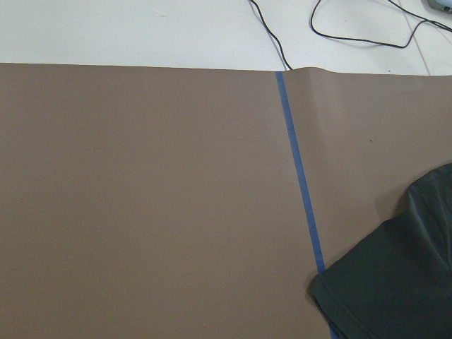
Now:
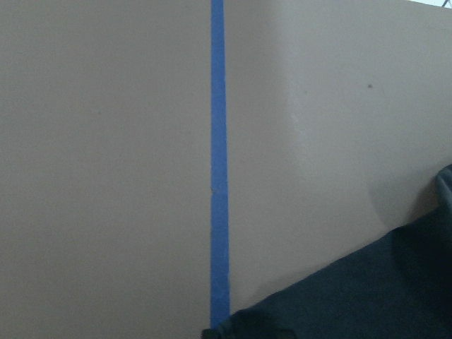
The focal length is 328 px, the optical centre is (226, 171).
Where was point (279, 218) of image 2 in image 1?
[336, 220]
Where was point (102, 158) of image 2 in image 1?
[255, 202]
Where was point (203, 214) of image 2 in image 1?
[304, 223]
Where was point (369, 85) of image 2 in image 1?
[370, 140]
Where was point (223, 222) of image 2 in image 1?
[313, 225]
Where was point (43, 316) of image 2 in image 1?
[255, 273]
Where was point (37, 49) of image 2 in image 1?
[209, 148]
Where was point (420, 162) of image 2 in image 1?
[398, 181]
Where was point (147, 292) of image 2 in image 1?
[290, 259]
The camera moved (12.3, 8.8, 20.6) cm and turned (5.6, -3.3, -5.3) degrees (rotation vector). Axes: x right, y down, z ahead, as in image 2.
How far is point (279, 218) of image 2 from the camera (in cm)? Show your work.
Same point in image 1: (336, 220)
Lens distortion: small
Corrected for the turn = (336, 220) rotated by (-5.6, 3.3, 5.3) degrees = (353, 266)
Disparity in x = 353 − 279 = 74 px
Pixels from centre = 353 − 226 = 127 px
Depth = (focal length × move right − pixels from centre × move ahead) ÷ disparity = (328 × 12.3 − 127 × 20.6) ÷ 74 = (4034.4 − 2616.2) ÷ 74 = 1418.2 ÷ 74 = 19.2 cm
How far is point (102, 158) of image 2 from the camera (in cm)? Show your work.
Same point in image 1: (255, 202)
Lens distortion: small
Corrected for the turn = (255, 202) rotated by (-5.6, 3.3, 5.3) degrees = (270, 239)
Disparity in x = 270 − 102 = 168 px
Pixels from centre = 270 − 226 = 44 px
Depth = (focal length × move right − pixels from centre × move ahead) ÷ disparity = (328 × 12.3 − 44 × 20.6) ÷ 168 = (4034.4 − 906.4) ÷ 168 = 3128 ÷ 168 = 18.6 cm
